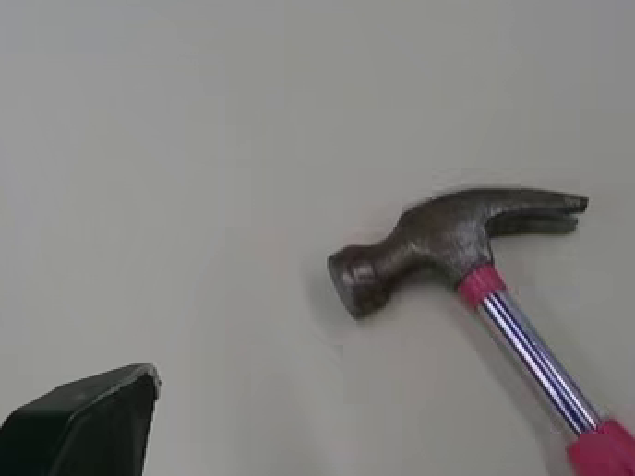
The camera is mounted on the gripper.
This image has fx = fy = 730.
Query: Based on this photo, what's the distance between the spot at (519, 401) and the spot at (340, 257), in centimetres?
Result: Roughly 6.4 centimetres in a straight line.
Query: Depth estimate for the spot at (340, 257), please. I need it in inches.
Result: Estimated at 8.2 inches.
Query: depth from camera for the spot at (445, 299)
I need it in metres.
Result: The camera is 0.209 metres from the spot at (445, 299).
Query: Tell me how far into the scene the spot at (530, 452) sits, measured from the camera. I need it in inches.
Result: That's 7.4 inches.
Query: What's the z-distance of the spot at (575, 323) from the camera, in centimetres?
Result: Depth: 20.3 centimetres.
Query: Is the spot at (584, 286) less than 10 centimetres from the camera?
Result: no
